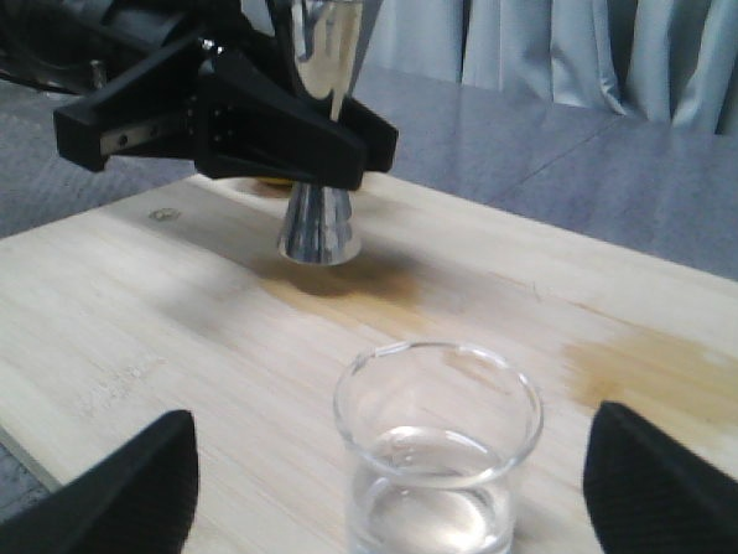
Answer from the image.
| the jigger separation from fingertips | 0.174 m |
